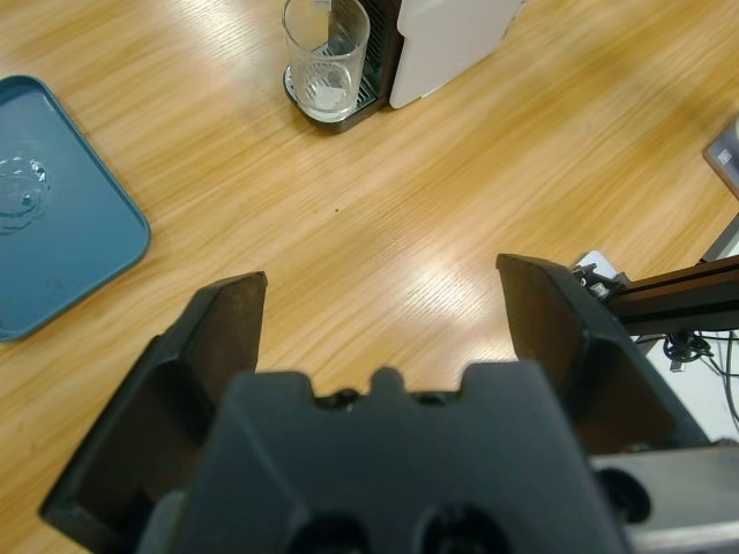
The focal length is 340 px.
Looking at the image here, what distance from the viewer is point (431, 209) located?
1.264 feet

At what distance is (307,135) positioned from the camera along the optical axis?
37.5cm

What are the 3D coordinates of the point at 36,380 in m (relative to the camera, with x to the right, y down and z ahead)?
(-0.300, 0.071, 0.294)

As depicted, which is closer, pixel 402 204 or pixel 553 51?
pixel 402 204

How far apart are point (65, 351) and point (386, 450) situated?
14.96 inches

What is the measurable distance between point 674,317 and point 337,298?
0.301m

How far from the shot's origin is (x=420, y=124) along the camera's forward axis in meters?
0.402

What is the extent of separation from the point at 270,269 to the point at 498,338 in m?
0.251

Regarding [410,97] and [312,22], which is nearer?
[312,22]

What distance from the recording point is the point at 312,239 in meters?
0.357

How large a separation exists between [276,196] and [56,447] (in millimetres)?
300

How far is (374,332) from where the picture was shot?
0.352m

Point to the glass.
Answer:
(326, 59)

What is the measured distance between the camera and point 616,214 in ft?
1.397

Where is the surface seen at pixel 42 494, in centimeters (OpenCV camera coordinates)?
(-28.5, 16.6, 27.9)

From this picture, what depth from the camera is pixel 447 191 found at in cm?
39.3

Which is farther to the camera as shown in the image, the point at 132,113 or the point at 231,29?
the point at 231,29

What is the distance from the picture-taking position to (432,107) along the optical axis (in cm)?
40.8
